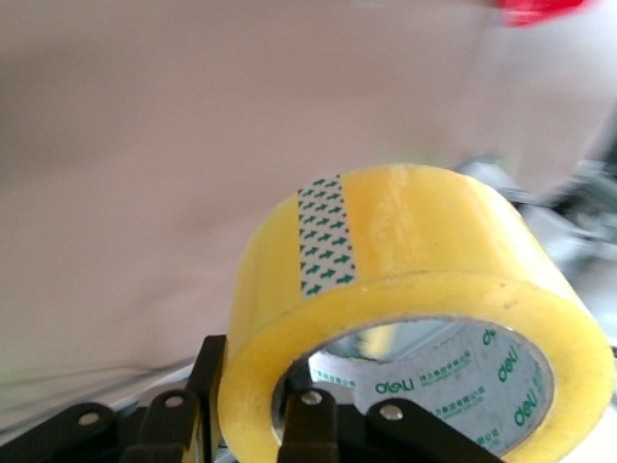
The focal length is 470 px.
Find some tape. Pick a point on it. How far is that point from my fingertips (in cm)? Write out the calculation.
Where the fingertips would meet: at (256, 362), depth ≈ 16.4 cm
Tape: at (418, 252), depth ≈ 11.0 cm
Forward = object depth − fingertip depth = 11.0 − 16.4 = -5.4 cm
Right of the fingertips ≈ 4.1 cm
Down from the fingertips ≈ -4.6 cm
Total distance = √(forward² + right² + down²) = √((-5.4)² + 4.1² + (-4.6)²) = 8.2 cm
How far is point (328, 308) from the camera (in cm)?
11.0
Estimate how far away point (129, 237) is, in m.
0.594
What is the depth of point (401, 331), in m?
0.181
